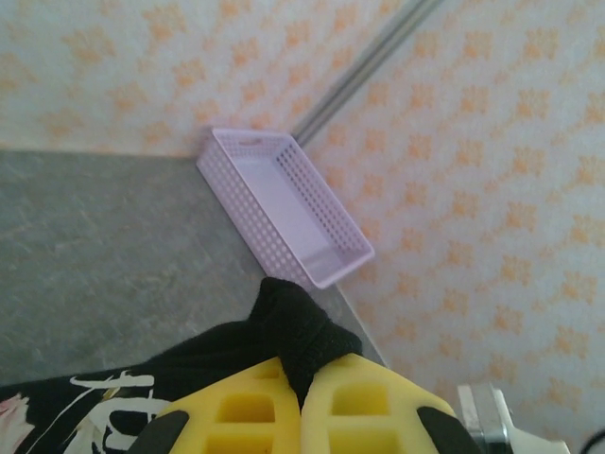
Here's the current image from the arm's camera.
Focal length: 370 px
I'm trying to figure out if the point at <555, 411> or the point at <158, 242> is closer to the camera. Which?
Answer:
the point at <158, 242>
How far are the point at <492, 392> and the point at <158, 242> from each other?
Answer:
45.1 cm
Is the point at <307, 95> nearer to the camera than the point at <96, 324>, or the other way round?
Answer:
the point at <96, 324>
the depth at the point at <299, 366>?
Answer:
7.3 cm
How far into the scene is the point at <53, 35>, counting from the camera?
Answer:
40.5 cm
